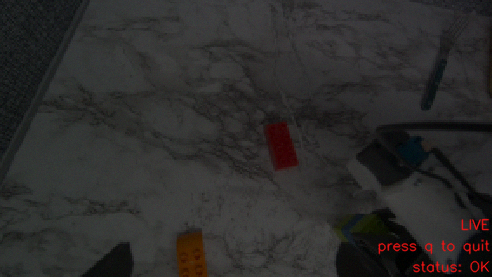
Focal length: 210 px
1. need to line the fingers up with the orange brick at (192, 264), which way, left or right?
left
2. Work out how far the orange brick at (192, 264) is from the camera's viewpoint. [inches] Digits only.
9.6
